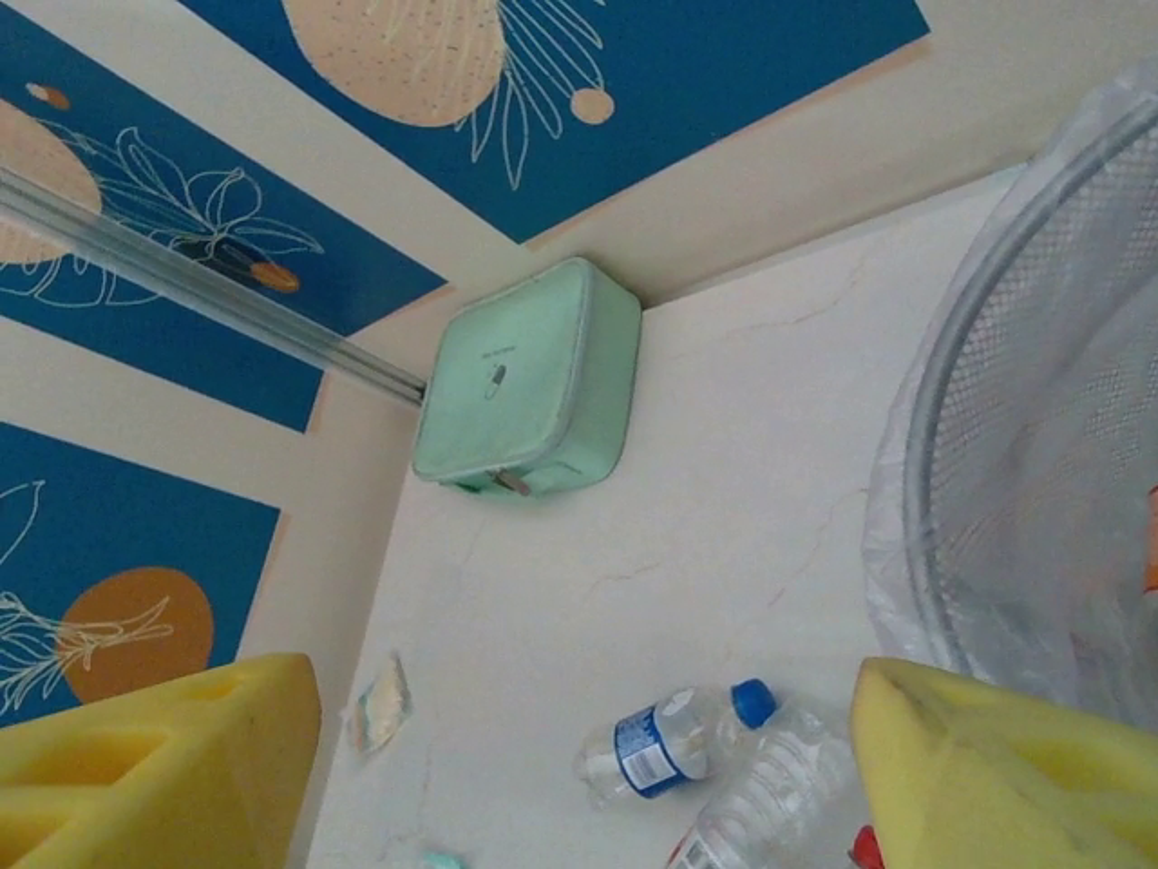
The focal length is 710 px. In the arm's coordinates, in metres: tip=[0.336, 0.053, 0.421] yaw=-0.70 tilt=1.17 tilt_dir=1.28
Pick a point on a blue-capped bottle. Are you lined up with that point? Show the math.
Blue-capped bottle: at (677, 741)
Where the gripper would land if lowered vertically: (1142, 822)
Gap right in the image ≈ -0.242 m
Gap up in the image ≈ 0.053 m
Image right, in the arm's axes = (cos(yaw), sin(yaw)) = (cos(-0.70), sin(-0.70)) = (0.765, -0.644)
Image up, in the arm's axes = (-sin(yaw), cos(yaw)) = (0.644, 0.765)
Move = gap right · image right + gap up · image up = -0.242 · (0.765, -0.644) + 0.053 · (0.644, 0.765) = (-0.151, 0.196) m
Target = tip + move = (0.336, 0.053) + (-0.151, 0.196) = (0.185, 0.249) m
Distance to move = √((-0.151)² + 0.196²) = 0.247 m
Lined up (within 0.02 m)? 0.247 ≥ 0.02, so no
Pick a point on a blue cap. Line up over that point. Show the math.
Blue cap: at (753, 701)
Where the gripper would land if lowered vertically: (1142, 822)
Gap right in the image ≈ -0.189 m
Gap up in the image ≈ 0.075 m
Image right, in the arm's axes = (cos(yaw), sin(yaw)) = (cos(-0.70), sin(-0.70)) = (0.765, -0.644)
Image up, in the arm's axes = (-sin(yaw), cos(yaw)) = (0.644, 0.765)
Move = gap right · image right + gap up · image up = -0.189 · (0.765, -0.644) + 0.075 · (0.644, 0.765) = (-0.096, 0.179) m
Target = tip + move = (0.336, 0.053) + (-0.096, 0.179) = (0.240, 0.232) m
Distance to move = √((-0.096)² + 0.179²) = 0.203 m
Lined up already (within 0.02 m)? 0.203 ≥ 0.02, so no
